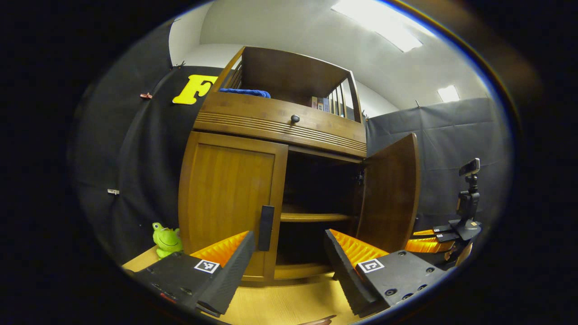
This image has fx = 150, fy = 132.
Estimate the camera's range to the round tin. I'd need a view that shows the round tin, and this one doesn't.
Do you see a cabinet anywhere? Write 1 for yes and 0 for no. 1
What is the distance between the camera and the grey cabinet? I can't spot any grey cabinet.
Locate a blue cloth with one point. [246, 92]
